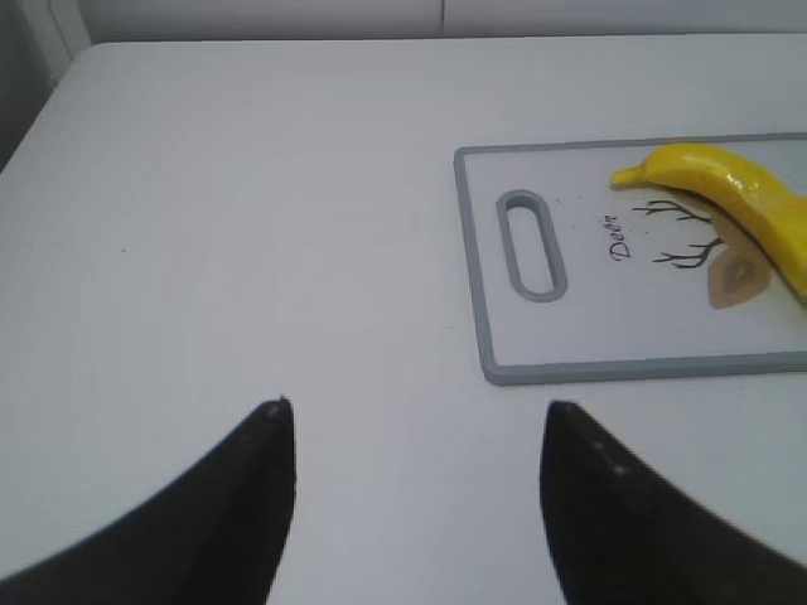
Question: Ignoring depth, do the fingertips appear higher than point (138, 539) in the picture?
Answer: Yes

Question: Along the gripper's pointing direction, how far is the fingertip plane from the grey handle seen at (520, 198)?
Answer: Around 38.2 centimetres

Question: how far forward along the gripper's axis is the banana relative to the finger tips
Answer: Around 33.7 centimetres

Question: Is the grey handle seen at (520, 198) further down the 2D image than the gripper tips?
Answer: No

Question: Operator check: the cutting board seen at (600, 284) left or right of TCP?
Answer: Right

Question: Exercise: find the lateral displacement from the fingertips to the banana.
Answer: 24.3 centimetres to the right

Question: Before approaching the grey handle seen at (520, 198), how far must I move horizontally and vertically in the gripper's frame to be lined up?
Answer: 8.5 centimetres to the right; 3.5 centimetres down

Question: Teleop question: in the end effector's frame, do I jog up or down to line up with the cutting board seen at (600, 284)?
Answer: Down

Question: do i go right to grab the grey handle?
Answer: Yes

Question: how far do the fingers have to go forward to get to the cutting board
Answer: Around 30.5 centimetres

